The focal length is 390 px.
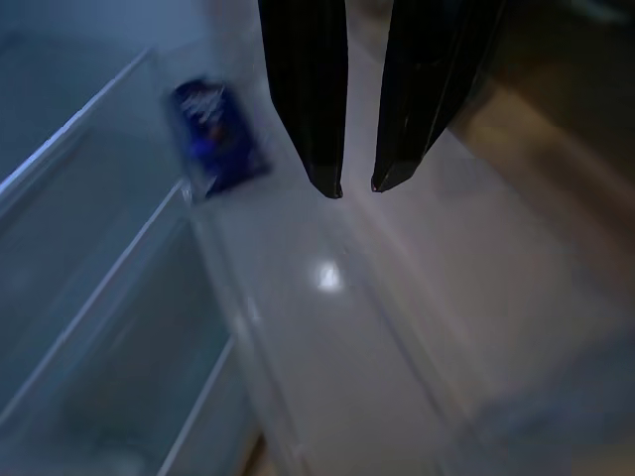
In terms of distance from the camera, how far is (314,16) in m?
0.06

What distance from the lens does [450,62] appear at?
65 millimetres

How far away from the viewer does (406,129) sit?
0.255 feet

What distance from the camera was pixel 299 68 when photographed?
0.07 m

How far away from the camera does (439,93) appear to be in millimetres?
70
